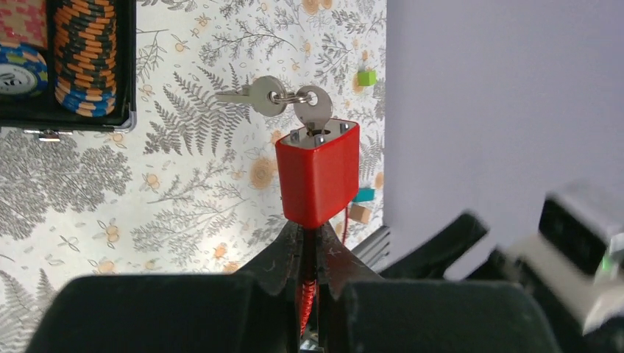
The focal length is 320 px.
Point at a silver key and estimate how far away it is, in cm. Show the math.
Pixel: (313, 114)
Edges: (294, 108), (332, 108)
Size in pixels = 332 - 294 = 38 px
Physical size ≈ 1.2 cm
Depth = focal length * physical size / size in pixels = 320 * 1.2 / 38 = 10.1 cm
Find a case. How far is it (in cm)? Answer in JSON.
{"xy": [35, 114], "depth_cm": 21.8}
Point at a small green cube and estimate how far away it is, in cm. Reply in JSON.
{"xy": [367, 76], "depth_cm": 59.0}
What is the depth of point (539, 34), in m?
0.529
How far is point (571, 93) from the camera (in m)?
0.525
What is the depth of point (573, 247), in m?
0.179
